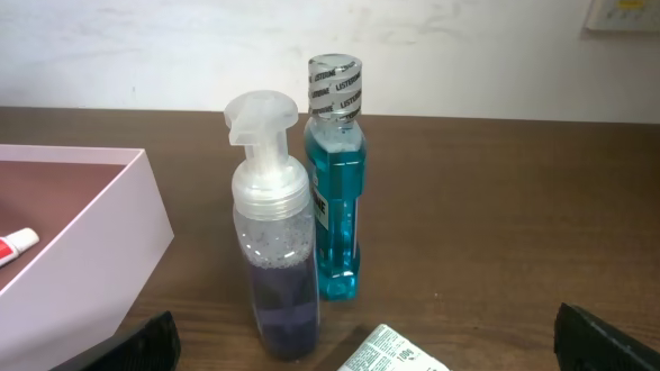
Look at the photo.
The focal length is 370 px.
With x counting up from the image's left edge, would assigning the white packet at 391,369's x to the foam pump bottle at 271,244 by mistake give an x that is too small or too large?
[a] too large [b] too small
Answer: a
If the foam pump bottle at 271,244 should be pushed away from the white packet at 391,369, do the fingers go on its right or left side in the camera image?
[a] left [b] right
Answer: b
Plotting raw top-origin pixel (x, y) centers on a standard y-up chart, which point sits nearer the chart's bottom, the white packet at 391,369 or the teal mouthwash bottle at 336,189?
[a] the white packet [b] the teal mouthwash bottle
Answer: b
